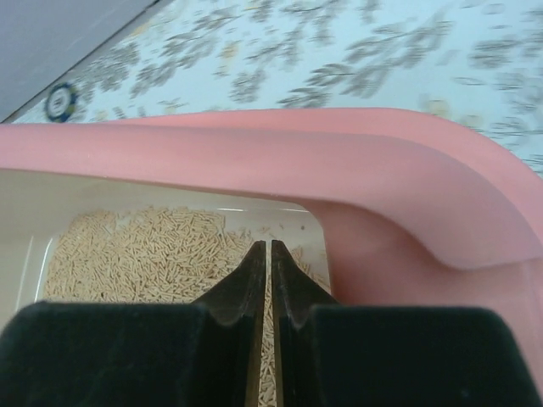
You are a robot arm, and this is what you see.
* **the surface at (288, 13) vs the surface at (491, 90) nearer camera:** The surface at (491, 90)
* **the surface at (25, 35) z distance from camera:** 29.3 centimeters
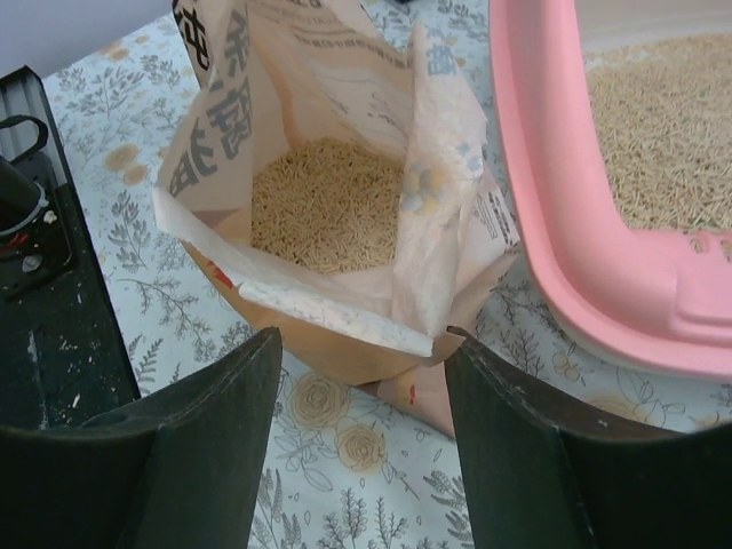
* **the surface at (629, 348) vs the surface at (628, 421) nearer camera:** The surface at (628, 421)
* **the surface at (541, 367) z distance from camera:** 27.4 centimeters
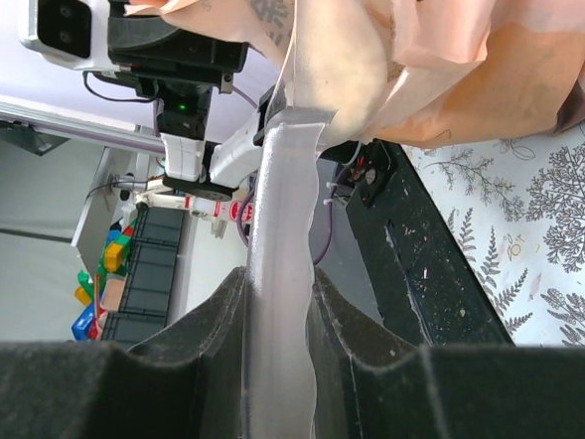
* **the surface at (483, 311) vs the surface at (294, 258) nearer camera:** The surface at (294, 258)
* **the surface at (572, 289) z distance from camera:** 22.3 centimeters
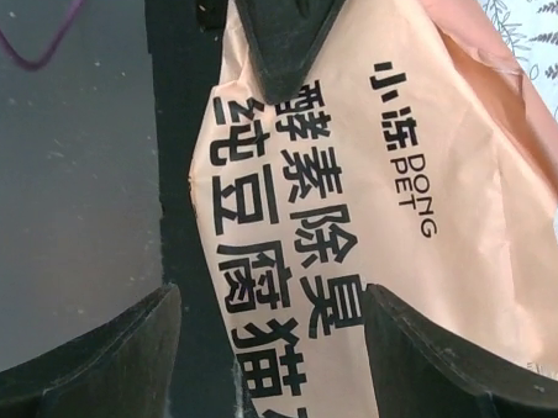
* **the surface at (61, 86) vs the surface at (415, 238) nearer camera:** The surface at (415, 238)
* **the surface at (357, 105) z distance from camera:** 19.0 centimeters
